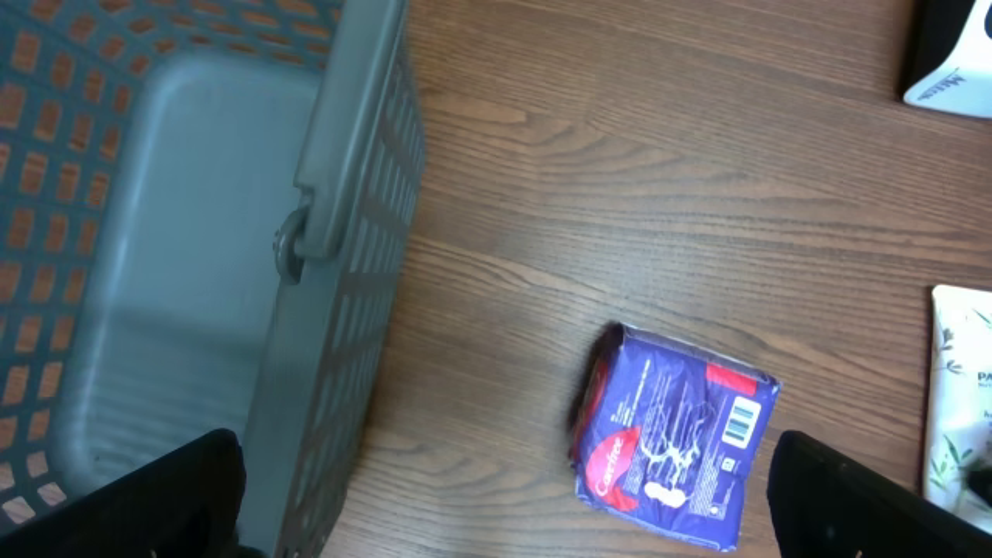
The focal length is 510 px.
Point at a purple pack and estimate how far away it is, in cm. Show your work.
Position in the image: (676, 408)
Edges: (644, 526), (696, 348)
Apparent size = √((696 - 644)² + (526 - 348)²) = 185 px
Actual size ≈ 13.0 cm
Depth = focal length × actual size / apparent size = 510 × 13.0 / 185 = 35.8 cm
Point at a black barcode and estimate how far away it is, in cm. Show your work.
Position in the image: (746, 409)
Edges: (733, 445), (749, 400)
Apparent size = √((749 - 733)² + (445 - 400)²) = 48 px
Actual size ≈ 3.3 cm
Depth = focal length × actual size / apparent size = 510 × 3.3 / 48 = 35.1 cm
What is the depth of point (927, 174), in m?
0.403
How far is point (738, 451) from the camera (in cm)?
34.8
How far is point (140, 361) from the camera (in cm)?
41.5
